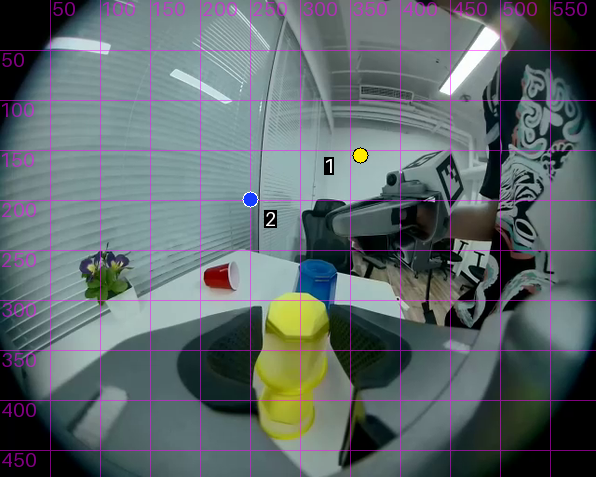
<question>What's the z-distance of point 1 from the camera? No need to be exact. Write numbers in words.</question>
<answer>Two hundred twenty-five centimetres</answer>
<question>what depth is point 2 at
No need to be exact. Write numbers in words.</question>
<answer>Sixty-three centimetres</answer>
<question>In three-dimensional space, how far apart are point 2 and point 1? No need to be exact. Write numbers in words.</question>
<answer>Two hundred fifty-one centimetres</answer>
